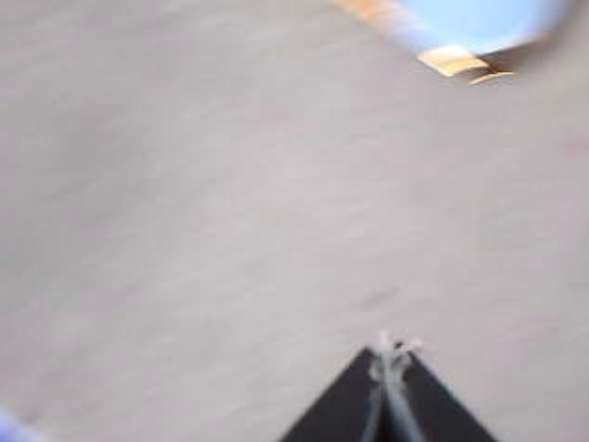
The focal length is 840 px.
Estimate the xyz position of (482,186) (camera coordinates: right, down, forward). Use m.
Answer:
(0.094, -0.017, 0.414)

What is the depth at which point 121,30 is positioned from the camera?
0.452m

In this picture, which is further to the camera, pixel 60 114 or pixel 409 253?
pixel 60 114

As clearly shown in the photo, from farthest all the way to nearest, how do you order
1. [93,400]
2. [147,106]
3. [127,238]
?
[147,106], [127,238], [93,400]

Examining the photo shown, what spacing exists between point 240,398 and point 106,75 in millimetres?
180

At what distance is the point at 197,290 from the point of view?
0.398 meters

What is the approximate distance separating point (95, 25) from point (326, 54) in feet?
0.396

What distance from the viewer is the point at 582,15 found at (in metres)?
0.450

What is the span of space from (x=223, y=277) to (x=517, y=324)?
14.0 cm

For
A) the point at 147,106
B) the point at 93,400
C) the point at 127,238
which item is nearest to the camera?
the point at 93,400

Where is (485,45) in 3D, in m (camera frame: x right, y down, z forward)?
(0.090, -0.083, 0.388)

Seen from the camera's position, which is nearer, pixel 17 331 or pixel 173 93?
pixel 17 331

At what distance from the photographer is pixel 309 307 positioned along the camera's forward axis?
394mm

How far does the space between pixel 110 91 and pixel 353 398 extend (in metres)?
0.355

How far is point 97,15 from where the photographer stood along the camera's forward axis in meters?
0.455

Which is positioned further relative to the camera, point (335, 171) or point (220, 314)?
point (335, 171)

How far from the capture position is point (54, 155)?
1.395 feet

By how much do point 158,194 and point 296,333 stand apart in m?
0.097

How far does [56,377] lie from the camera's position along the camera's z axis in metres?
0.384

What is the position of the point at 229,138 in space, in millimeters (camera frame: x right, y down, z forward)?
(-32, -42, 427)

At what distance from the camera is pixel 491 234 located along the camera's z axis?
40.5 centimetres

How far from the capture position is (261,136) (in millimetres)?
427

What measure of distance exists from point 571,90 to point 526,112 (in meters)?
0.029
